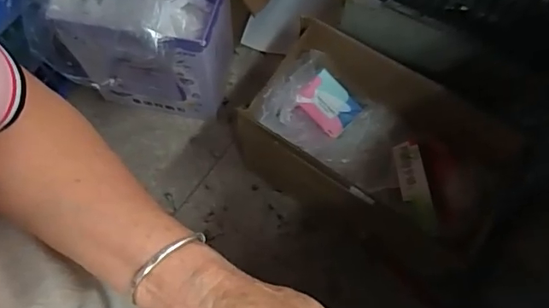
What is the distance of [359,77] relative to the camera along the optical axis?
944mm

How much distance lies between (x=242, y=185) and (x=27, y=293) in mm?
799

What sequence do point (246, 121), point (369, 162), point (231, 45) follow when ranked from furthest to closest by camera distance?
1. point (231, 45)
2. point (369, 162)
3. point (246, 121)

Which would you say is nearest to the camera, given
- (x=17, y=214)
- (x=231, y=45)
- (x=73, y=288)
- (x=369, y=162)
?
(x=17, y=214)

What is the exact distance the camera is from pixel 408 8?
0.756m

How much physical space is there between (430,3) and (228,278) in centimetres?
60.0

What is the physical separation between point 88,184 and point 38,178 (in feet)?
0.094

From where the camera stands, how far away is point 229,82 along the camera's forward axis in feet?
3.906

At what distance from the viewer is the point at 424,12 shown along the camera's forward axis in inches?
29.39

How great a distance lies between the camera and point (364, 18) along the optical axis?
32.83 inches

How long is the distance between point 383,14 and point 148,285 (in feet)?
2.149

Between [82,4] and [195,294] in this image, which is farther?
[82,4]

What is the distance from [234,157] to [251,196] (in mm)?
98

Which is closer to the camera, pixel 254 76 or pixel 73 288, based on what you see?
pixel 73 288

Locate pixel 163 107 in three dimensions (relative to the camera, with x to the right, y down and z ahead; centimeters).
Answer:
(-25.9, -10.8, 113.4)

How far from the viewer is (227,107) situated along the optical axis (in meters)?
1.149

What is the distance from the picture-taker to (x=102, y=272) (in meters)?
0.291

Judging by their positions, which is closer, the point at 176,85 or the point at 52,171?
the point at 52,171

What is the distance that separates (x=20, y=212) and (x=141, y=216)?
0.078m

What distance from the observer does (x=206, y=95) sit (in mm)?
1039

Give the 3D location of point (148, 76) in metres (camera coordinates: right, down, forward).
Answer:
(-0.250, -0.155, 0.967)

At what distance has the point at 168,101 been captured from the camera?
1.077m

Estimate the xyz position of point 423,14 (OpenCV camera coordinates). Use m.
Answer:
(0.231, -0.215, 0.752)
